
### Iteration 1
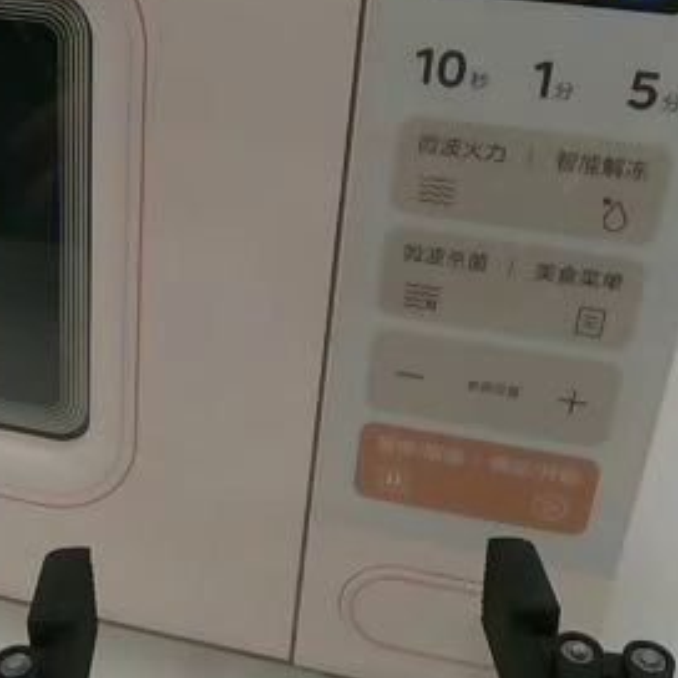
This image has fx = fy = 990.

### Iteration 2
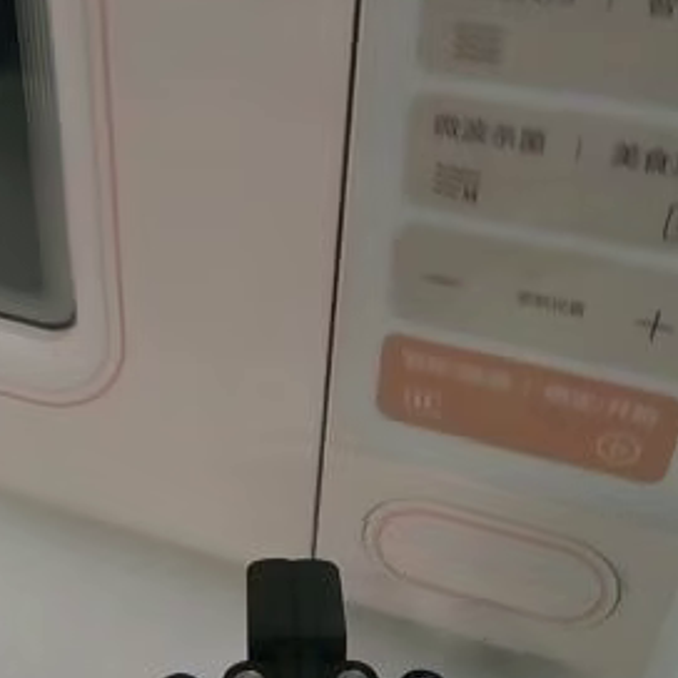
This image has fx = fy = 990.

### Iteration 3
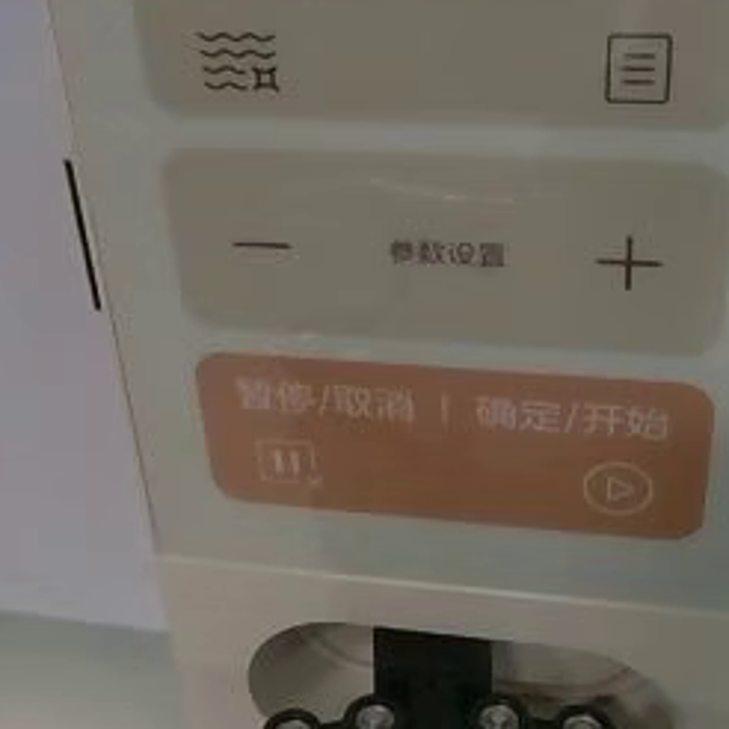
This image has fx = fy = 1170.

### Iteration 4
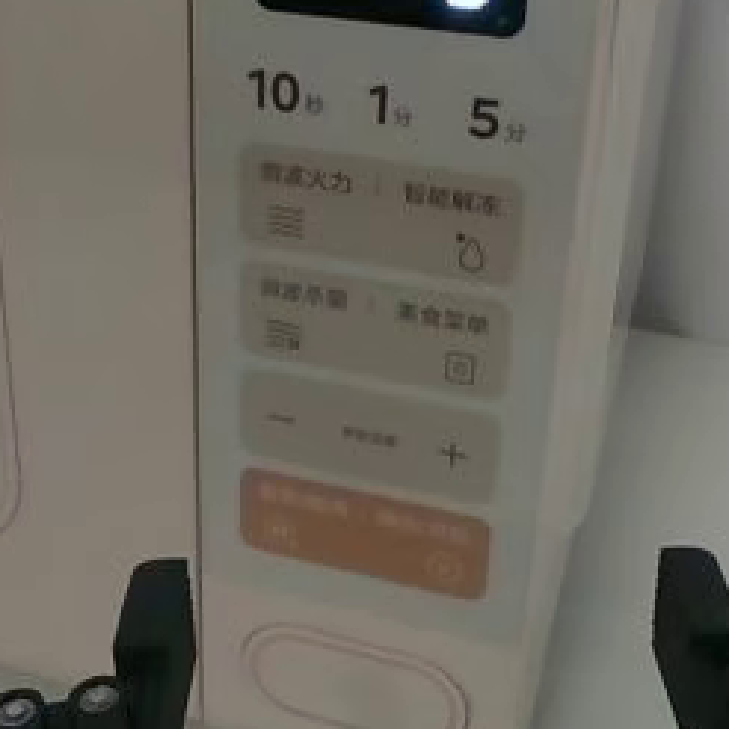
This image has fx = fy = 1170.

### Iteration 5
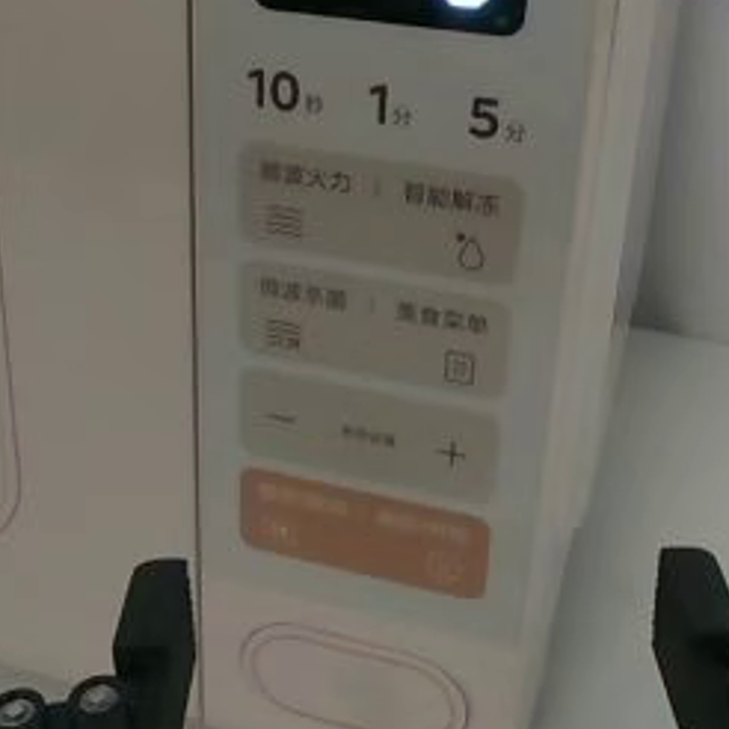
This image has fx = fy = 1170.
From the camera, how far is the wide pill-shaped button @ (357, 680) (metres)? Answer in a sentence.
In this image, the depth of the wide pill-shaped button @ (357, 680) is roughly 0.283 metres.
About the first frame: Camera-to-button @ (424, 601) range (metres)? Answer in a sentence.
The photo places the button @ (424, 601) at a depth of 0.265 metres.
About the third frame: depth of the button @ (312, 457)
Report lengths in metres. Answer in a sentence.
The distance between the lens and the button @ (312, 457) is 0.141 metres.
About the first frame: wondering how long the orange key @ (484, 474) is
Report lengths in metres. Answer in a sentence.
The longest measurement of the orange key @ (484, 474) is around 0.059 metres.
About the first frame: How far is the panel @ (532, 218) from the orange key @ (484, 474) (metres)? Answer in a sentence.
A string stretched from the panel @ (532, 218) to the orange key @ (484, 474) would measure 0.069 metres.
